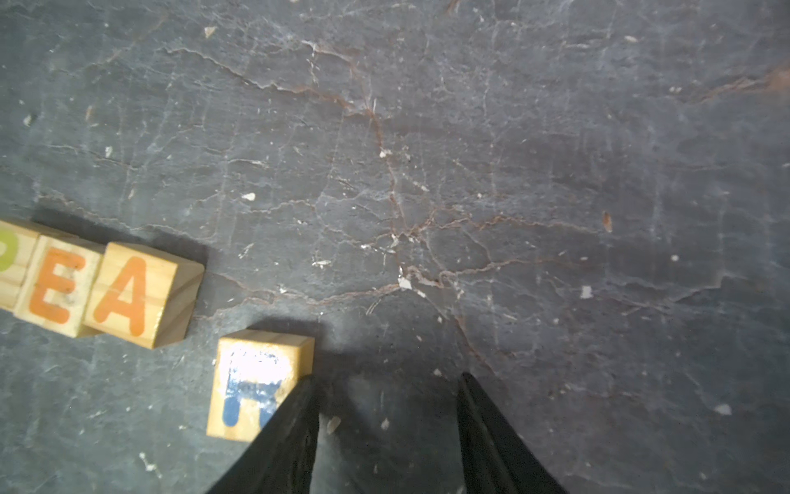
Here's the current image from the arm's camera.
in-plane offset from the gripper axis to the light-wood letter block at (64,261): 0.123 meters to the left; 0.034 meters up
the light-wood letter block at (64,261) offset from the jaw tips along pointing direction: 0.026 meters
